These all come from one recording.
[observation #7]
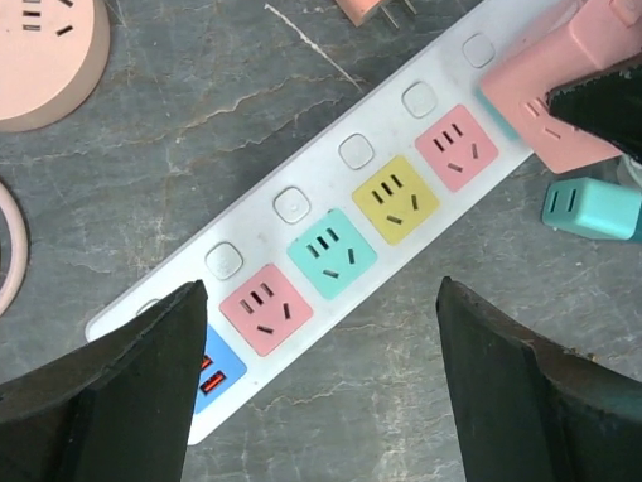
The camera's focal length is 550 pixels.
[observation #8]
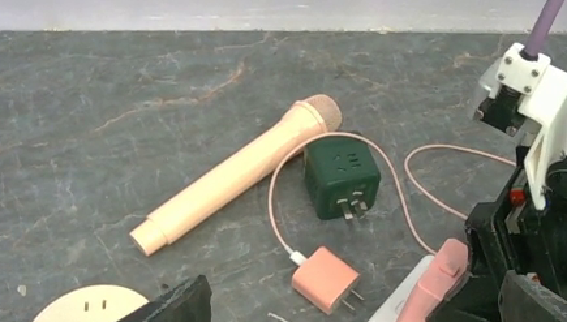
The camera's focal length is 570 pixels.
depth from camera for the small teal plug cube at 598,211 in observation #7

approximately 10.9 inches

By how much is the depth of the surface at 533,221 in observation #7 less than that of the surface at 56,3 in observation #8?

14.6 inches

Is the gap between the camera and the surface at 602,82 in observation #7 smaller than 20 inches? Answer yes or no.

yes

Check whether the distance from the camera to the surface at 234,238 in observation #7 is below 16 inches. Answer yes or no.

yes

